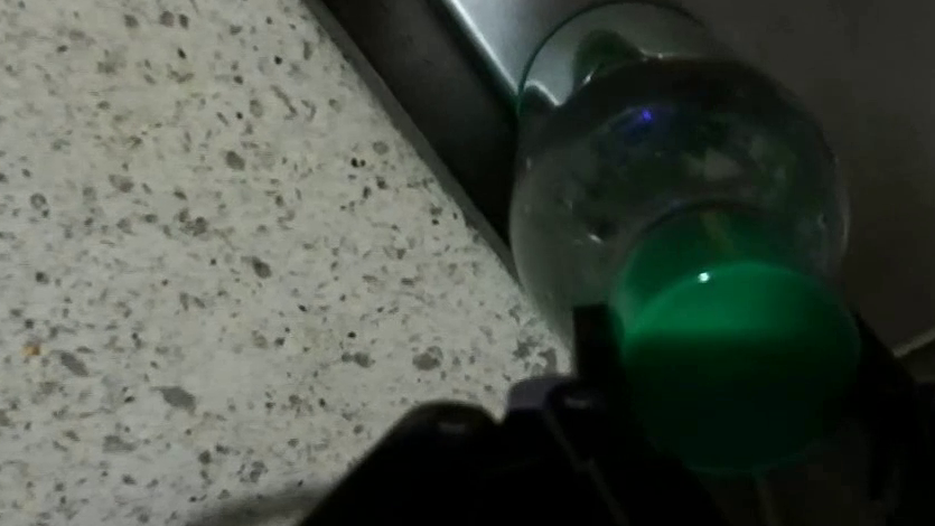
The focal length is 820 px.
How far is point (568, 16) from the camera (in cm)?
36.2
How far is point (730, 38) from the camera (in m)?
0.37
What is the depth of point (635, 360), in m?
0.14
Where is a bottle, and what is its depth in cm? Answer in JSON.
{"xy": [681, 203], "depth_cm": 16.6}
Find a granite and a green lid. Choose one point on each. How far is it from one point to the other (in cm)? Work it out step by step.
Granite: at (174, 279), depth ≈ 24.0 cm
Green lid: at (736, 329), depth ≈ 13.6 cm
Offset in the image plane ≈ 14.2 cm
Depth offset = 24.0 − 13.6 = 10.4 cm
Straight-line distance = √(offset in the image plane² + depth offset²) = √(14.2² + 10.4²) = 17.6 cm
